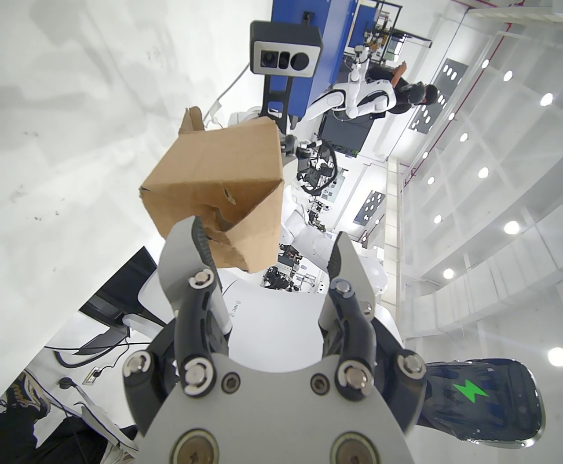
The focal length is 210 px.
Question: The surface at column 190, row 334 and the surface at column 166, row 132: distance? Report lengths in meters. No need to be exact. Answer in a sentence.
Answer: From the surface at column 190, row 334 to the surface at column 166, row 132 it is 0.39 m.

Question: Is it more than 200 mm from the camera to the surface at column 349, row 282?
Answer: no

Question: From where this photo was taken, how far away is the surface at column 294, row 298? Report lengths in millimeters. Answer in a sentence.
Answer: The range from the camera to the surface at column 294, row 298 is 509 mm.

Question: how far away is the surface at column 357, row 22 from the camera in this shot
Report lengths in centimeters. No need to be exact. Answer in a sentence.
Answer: Relative to the camera, the surface at column 357, row 22 sits at a depth of 210 cm.

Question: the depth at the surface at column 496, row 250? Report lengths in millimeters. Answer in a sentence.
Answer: The distance from the camera to the surface at column 496, row 250 is 3897 mm.

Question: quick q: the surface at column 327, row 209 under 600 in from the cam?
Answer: yes

